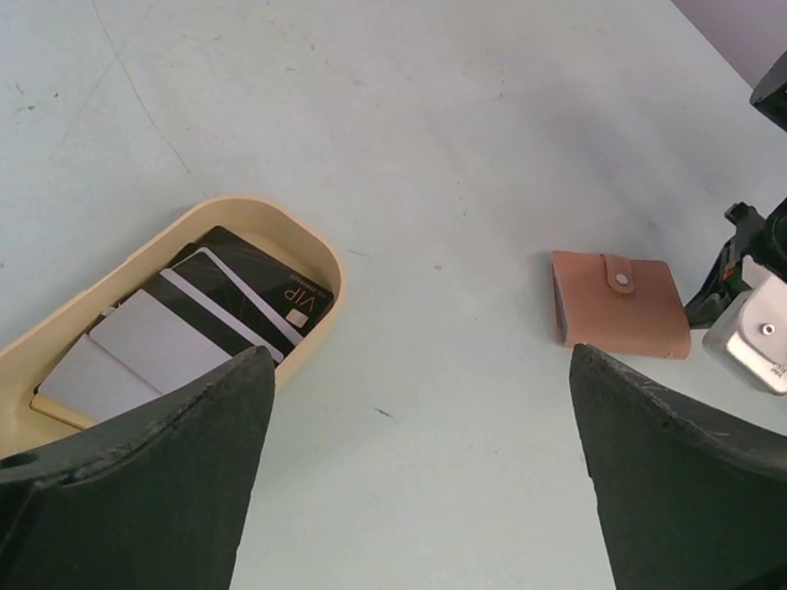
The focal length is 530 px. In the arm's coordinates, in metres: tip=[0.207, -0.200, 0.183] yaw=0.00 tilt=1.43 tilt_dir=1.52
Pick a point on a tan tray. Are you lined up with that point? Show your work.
Tan tray: pixel (3, 428)
Where the gripper would land, going straight down: (332, 485)
Error right in the image ≈ -0.156 m
Error up in the image ≈ 0.012 m
Image right, in the arm's axes = (cos(yaw), sin(yaw)) = (cos(0.00), sin(0.00)) = (1.000, 0.000)
Image up, in the arm's axes = (-sin(yaw), cos(yaw)) = (0.000, 1.000)
Move = error right × image right + error up × image up = -0.156 × (1.000, 0.000) + 0.012 × (0.000, 1.000) = (-0.156, 0.012) m
Goal = tip + move = (0.207, -0.200) + (-0.156, 0.012) = (0.051, -0.188) m
Distance to move = √((-0.156)² + 0.012²) = 0.156 m
Lined up (within 0.02 m)? 0.156 ≥ 0.02, so no
